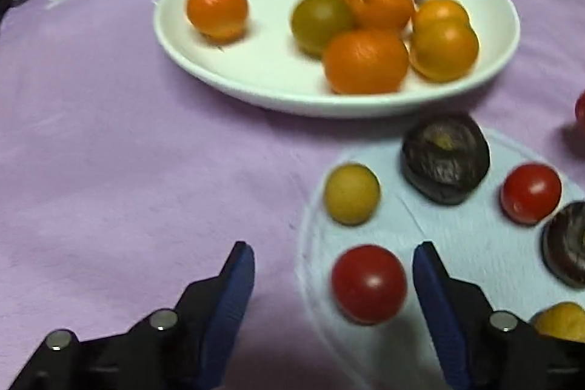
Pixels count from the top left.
Query: In three-dimensional space, how far apart are the purple cloth at column 60, row 180 and the wrinkled dark fruit at column 445, row 158? Give it in millimeters. Answer in JSON.
Result: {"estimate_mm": 206}
Query: The small yellow fruit at column 350, row 196 width? Give it in millimeters. Answer in JSON.
Result: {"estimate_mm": 24}
